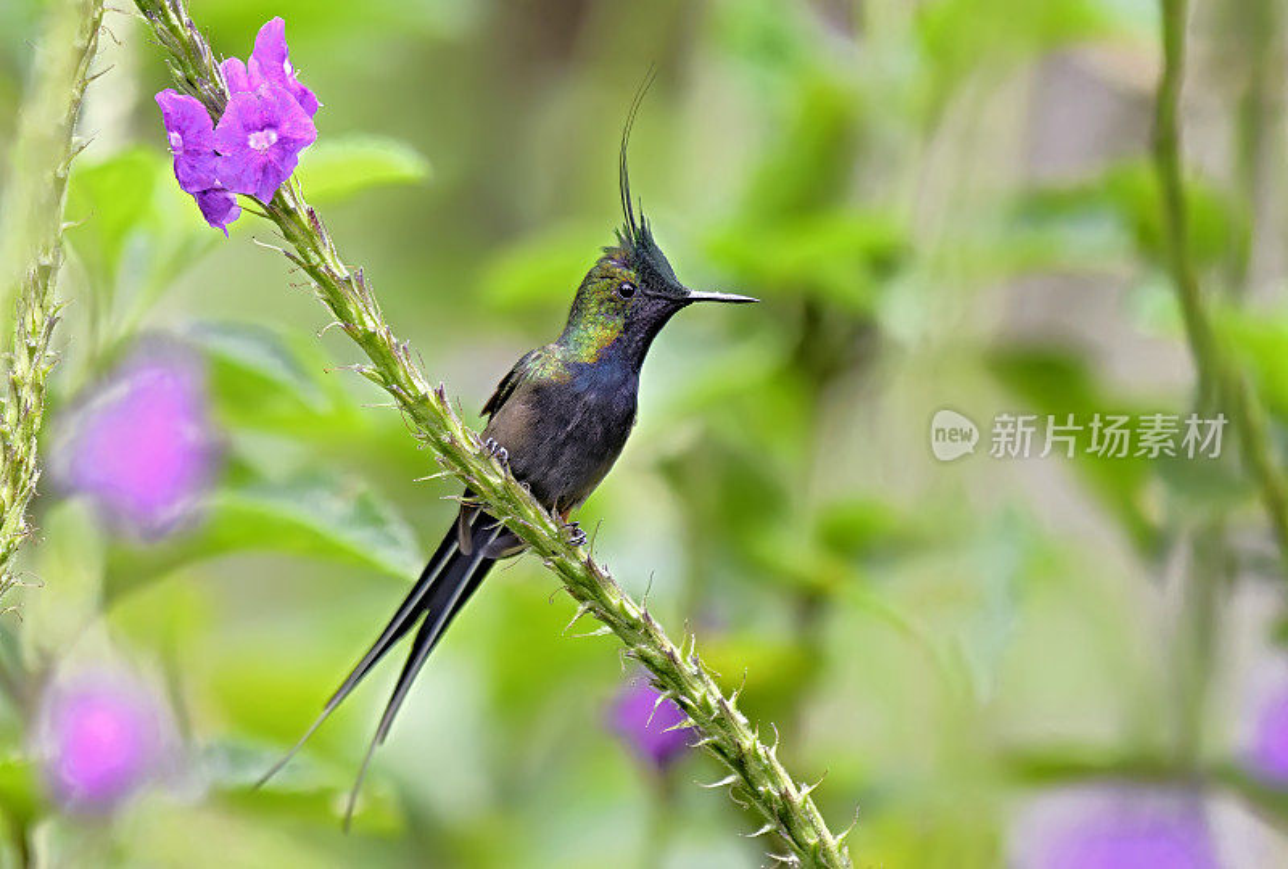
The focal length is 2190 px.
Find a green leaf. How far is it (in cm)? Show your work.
Pixel: (279, 530)
Edge pixels: (111, 549), (401, 520)
Size in the image = √((401 − 111)² + (549 − 520)²) = 291 px
Real size ≈ 5.3 cm
Depth = focal length × real size ÷ size in the image = 2190 × 5.3 ÷ 291 = 39.9 cm
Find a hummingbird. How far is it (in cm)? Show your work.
Pixel: (543, 440)
Edge pixels: (350, 819), (646, 79)
Size in the image = √((646 − 350)² + (819 − 79)²) = 797 px
Real size ≈ 11.4 cm
Depth = focal length × real size ÷ size in the image = 2190 × 11.4 ÷ 797 = 31.3 cm
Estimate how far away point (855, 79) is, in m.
0.558
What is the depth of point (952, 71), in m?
0.539
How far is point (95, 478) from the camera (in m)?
0.402
